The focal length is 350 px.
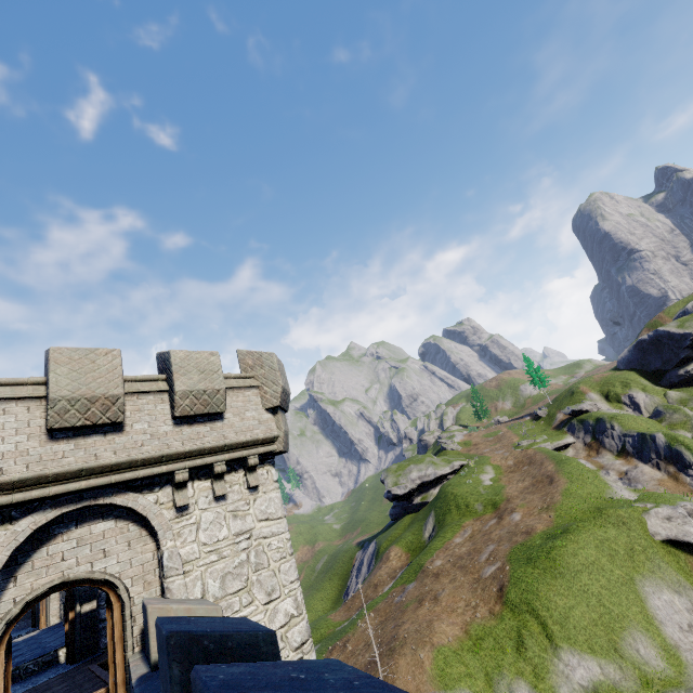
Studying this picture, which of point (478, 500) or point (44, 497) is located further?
point (478, 500)

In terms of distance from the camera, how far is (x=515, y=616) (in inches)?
888

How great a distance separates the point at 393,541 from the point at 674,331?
51923 millimetres

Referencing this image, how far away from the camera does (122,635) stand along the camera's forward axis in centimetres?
731

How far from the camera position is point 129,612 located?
7426 mm

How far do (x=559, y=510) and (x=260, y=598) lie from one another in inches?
1222

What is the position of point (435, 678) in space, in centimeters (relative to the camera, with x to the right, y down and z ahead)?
(529, 1964, 2050)

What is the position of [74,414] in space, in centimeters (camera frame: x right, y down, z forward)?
(-591, 147, 752)

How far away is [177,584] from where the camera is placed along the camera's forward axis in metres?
7.85

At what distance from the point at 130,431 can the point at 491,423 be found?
72.4 metres

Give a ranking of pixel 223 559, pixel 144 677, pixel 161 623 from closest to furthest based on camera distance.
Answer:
1. pixel 161 623
2. pixel 144 677
3. pixel 223 559

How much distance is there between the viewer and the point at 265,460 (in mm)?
10805

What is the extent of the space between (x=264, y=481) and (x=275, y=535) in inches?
59.6

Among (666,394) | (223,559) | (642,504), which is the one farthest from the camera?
(666,394)

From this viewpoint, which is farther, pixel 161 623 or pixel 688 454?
pixel 688 454

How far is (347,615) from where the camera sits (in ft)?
121

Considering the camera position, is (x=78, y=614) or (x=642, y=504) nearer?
(x=78, y=614)

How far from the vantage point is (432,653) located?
21.7 m

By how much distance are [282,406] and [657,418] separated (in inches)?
2232

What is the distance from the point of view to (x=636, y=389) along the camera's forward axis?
174ft

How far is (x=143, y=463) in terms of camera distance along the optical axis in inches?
326

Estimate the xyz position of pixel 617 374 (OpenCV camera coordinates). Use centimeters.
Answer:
(4560, 464, 5825)

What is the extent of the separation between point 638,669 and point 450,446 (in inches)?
1729
